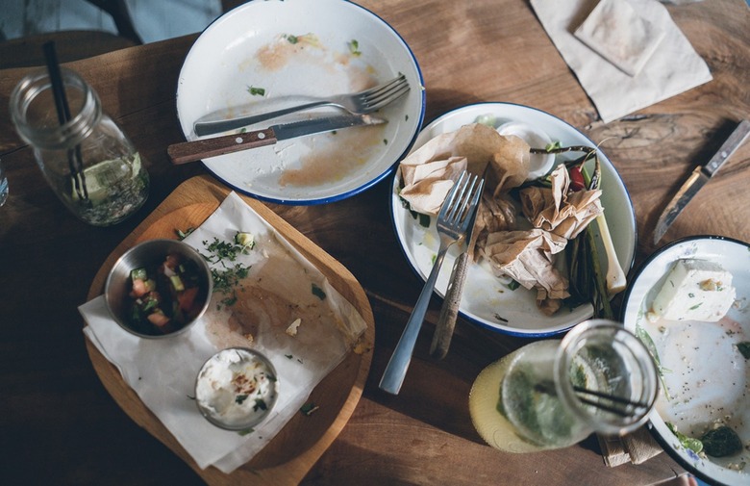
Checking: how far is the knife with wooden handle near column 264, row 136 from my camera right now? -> Approx. 0.724 m.
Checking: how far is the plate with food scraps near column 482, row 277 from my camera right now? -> Approx. 0.732 m.
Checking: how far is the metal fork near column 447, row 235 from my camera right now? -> Approx. 0.709 m.
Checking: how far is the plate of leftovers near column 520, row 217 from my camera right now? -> Approx. 0.755 m.
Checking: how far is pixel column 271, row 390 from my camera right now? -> Approx. 0.640 m.
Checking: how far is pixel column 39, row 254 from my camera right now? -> Approx. 0.702 m.
